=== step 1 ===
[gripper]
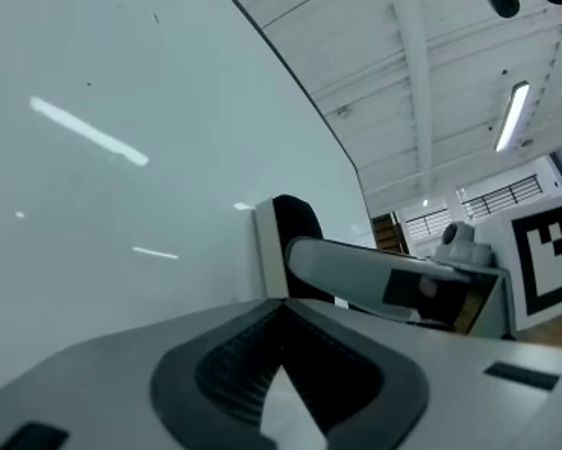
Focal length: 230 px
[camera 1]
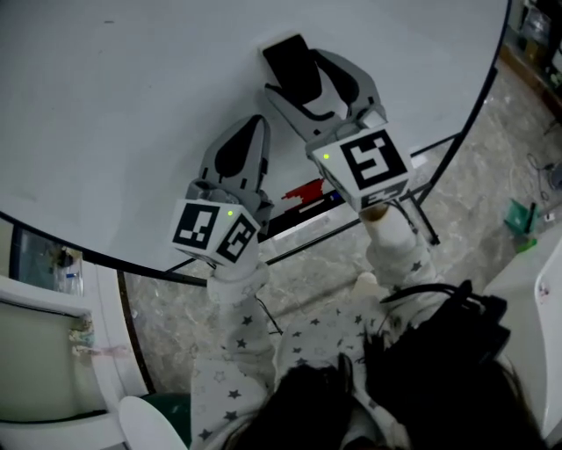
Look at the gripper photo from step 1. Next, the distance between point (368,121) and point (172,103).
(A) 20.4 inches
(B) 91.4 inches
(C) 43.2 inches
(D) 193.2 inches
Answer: (B)
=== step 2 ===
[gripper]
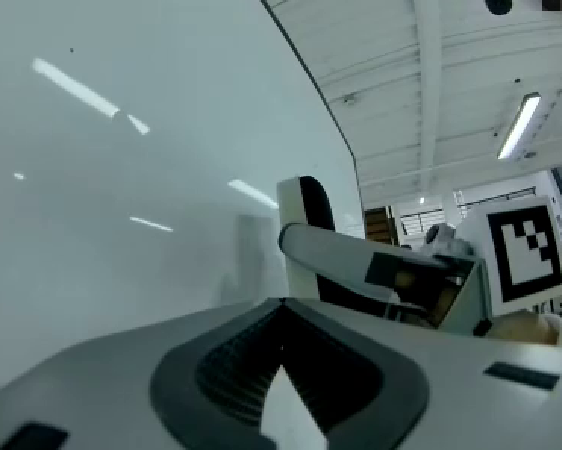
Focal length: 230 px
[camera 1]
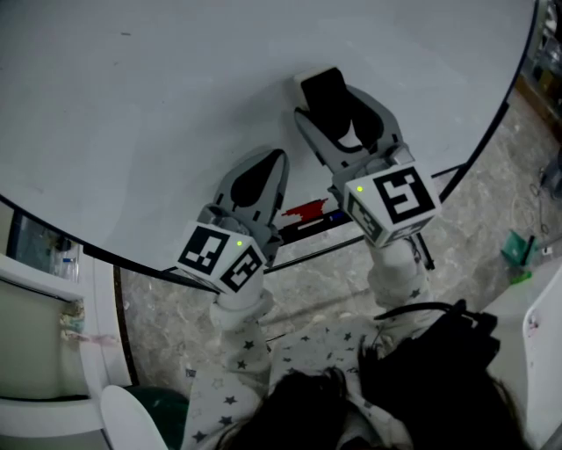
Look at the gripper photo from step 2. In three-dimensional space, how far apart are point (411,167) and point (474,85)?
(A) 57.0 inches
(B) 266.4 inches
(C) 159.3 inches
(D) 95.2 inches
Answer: (A)
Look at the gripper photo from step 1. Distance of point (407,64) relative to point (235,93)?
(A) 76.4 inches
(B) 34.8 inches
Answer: (A)
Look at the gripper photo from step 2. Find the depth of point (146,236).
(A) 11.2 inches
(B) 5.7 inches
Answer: (B)
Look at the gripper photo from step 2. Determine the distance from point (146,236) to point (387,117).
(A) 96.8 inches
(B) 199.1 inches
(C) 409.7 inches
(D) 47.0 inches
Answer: (A)
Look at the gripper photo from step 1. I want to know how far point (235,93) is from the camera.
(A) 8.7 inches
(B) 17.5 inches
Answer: (A)
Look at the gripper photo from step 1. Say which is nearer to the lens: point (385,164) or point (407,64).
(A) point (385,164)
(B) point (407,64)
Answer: (B)
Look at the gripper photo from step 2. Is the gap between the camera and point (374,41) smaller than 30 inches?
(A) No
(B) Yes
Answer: (A)
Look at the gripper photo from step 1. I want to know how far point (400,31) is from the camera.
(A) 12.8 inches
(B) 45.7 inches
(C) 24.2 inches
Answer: (B)
